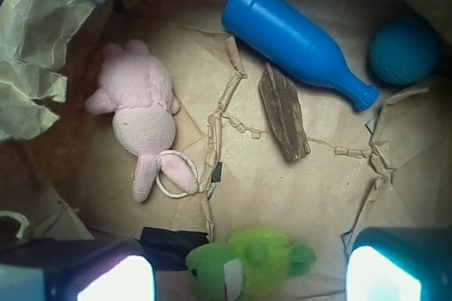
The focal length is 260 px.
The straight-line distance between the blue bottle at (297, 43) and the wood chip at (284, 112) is 4.1 cm.
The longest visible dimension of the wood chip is 6.6 cm.
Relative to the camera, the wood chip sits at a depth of 16.2 cm.
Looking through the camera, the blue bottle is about 15.0 cm away.
